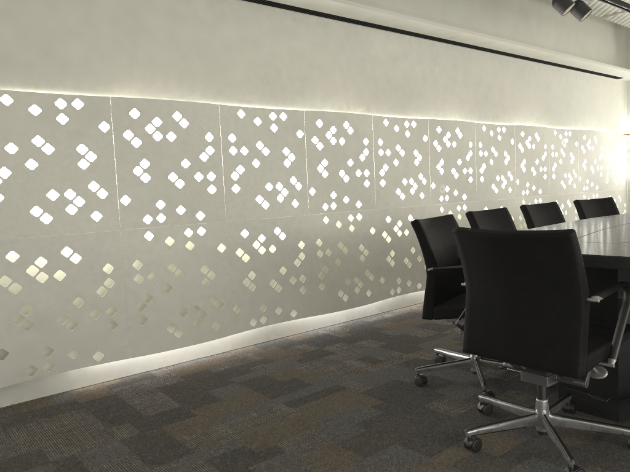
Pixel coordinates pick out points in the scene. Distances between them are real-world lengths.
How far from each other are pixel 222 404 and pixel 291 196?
4.60 ft

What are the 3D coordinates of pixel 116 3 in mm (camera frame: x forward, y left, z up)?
(2717, 988, 1160)

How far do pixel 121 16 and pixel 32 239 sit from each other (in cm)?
119

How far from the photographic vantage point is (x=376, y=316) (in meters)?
3.85

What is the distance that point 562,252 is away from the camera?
1.59 metres

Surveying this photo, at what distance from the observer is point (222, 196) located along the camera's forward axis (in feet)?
10.0

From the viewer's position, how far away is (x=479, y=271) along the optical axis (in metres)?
1.84

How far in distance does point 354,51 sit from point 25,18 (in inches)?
80.0

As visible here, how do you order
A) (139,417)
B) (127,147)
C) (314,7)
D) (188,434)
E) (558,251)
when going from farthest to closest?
1. (314,7)
2. (127,147)
3. (139,417)
4. (188,434)
5. (558,251)

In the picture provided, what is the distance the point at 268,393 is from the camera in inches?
97.4

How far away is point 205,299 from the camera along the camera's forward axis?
3002 millimetres

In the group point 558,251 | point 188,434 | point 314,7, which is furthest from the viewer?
point 314,7

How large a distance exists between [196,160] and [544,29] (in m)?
4.00

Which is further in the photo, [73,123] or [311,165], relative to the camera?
[311,165]

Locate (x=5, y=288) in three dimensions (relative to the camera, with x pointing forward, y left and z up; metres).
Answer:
(2.39, 1.36, -0.23)

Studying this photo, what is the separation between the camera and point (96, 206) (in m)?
2.62

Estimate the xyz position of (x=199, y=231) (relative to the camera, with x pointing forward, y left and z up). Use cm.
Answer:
(304, 65, 3)

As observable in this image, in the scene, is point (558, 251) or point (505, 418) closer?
point (558, 251)

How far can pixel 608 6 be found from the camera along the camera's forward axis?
5075mm

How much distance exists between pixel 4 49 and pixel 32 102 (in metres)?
0.25

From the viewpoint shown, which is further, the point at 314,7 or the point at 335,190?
the point at 335,190

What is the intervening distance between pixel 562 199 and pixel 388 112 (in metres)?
2.47

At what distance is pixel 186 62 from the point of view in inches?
116
